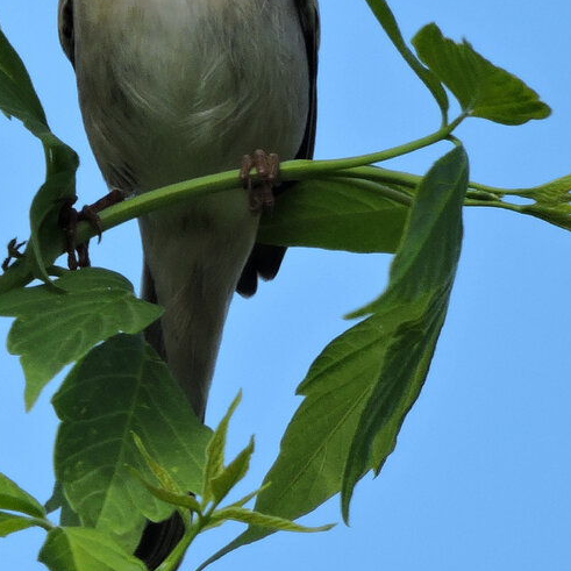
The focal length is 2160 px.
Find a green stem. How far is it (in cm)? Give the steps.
Location: (233, 179)
Edge pixels: (77, 232), (462, 120)
Span in pixels = √((462 − 77)² + (232 − 120)²) = 401 px
Physical span ≈ 6.7 cm
Distance from the camera = focal length × physical span / span in pixels = 2160 × 6.7 / 401 = 36.1 cm
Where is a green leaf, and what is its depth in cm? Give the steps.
Location: (371, 364)
Edge pixels: (204, 565), (468, 164)
Span in pixels = √((468 − 204)² + (565 − 164)²) = 480 px
Physical span ≈ 8.1 cm
Distance from the camera = focal length × physical span / span in pixels = 2160 × 8.1 / 480 = 36.5 cm
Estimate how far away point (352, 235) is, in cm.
39.2
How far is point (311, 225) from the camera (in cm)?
39.7
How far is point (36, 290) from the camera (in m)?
0.365
